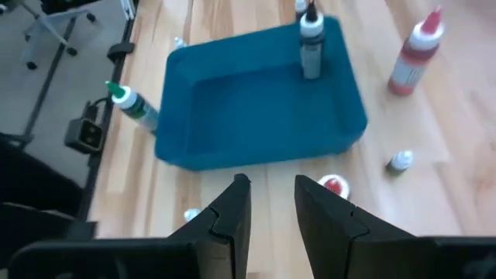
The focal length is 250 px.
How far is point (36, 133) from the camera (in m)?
1.756
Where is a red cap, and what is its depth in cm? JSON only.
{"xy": [432, 22], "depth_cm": 25.1}
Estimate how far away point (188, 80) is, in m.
0.427
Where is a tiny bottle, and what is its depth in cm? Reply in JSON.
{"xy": [421, 46], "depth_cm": 26.6}
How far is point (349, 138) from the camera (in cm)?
26.5
